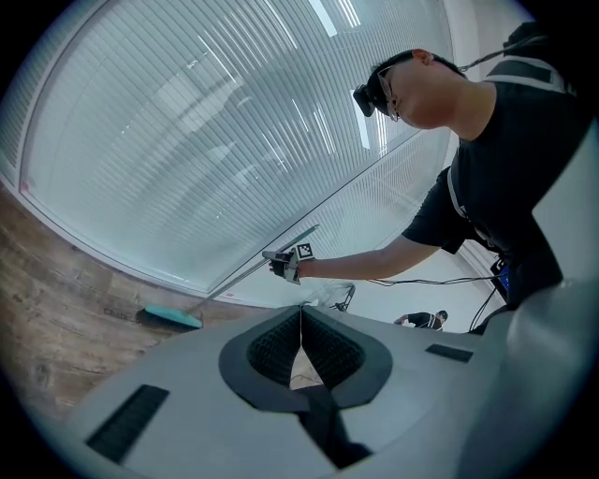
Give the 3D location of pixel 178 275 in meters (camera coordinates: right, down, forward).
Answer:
(-0.623, 0.193, 0.584)

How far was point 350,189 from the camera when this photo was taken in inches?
27.82

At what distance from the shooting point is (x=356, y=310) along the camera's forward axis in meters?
2.235

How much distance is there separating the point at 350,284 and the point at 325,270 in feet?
6.549

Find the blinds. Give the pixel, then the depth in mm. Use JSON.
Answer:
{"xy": [186, 140], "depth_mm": 293}

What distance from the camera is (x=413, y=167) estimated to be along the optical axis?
2.660 feet

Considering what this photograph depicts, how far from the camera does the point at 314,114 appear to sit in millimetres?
392

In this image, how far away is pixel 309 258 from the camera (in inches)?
20.75

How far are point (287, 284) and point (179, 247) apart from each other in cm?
83.4

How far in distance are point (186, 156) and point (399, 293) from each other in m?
2.923

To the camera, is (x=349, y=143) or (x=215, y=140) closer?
(x=215, y=140)

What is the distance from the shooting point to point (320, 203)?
696mm

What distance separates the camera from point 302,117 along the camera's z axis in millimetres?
387

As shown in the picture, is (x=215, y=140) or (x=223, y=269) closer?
(x=215, y=140)

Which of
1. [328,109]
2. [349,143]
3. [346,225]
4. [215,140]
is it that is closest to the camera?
[215,140]

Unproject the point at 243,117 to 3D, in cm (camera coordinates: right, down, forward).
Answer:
(-16.3, -35.5, 32.4)

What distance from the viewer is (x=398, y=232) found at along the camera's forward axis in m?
1.535

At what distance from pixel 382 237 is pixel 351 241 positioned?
520 millimetres
